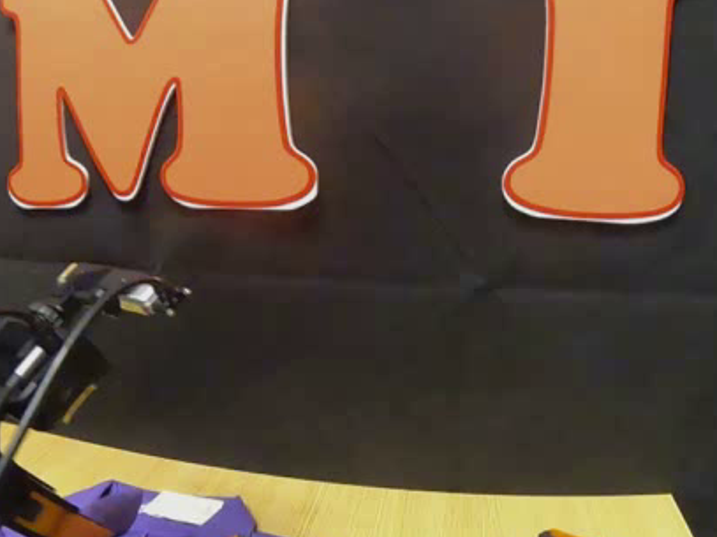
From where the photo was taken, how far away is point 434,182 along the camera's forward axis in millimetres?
460

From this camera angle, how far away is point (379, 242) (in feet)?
1.61

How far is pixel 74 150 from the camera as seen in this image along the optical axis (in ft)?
1.66

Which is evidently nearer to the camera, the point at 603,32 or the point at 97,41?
the point at 603,32

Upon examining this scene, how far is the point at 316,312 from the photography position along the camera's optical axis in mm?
532

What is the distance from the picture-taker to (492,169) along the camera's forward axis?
44.7 centimetres

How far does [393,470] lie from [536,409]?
7.27 inches

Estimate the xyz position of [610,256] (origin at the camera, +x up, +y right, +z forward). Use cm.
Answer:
(1.4, 21.7, 45.6)

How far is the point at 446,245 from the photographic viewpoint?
48.1cm

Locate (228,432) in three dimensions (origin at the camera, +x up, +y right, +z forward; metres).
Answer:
(-0.215, -0.154, 0.624)

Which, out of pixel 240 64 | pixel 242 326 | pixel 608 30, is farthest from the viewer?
pixel 242 326

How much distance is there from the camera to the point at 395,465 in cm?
59.9

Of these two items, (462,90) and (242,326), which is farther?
(242,326)

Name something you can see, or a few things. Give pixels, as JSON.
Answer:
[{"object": "cable", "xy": [2, 465]}]

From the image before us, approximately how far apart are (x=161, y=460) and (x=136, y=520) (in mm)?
147

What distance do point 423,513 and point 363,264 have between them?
31.7 cm

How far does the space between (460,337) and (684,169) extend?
265mm

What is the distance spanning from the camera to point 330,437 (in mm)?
597
